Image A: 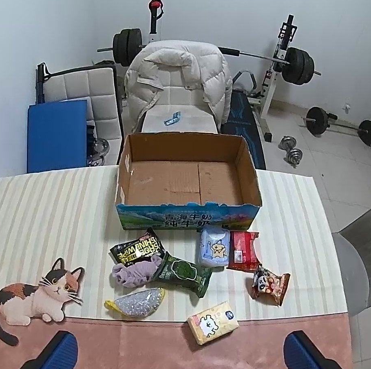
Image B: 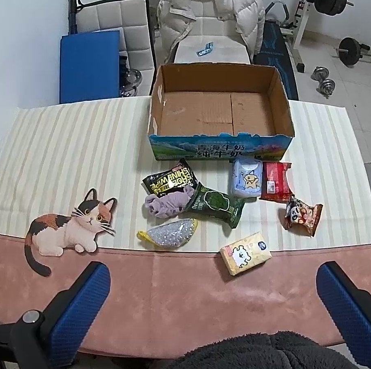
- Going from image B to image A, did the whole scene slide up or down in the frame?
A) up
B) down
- B
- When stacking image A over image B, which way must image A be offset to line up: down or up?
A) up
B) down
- A
